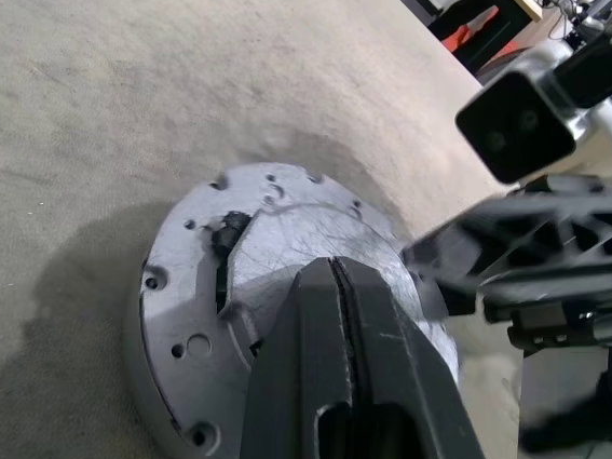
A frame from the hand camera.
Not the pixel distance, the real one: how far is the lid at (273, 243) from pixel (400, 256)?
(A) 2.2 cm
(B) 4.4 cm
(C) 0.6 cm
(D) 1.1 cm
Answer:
(B) 4.4 cm
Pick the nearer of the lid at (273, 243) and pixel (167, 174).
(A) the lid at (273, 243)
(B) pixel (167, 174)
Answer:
(A) the lid at (273, 243)
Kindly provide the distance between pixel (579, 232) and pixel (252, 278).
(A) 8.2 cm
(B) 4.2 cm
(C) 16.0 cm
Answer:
(A) 8.2 cm
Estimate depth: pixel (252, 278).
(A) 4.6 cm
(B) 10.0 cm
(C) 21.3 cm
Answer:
(B) 10.0 cm
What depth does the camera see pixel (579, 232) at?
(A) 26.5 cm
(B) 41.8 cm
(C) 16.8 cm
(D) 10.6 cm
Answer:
(D) 10.6 cm
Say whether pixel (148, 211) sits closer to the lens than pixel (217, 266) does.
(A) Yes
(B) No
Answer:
(B) No
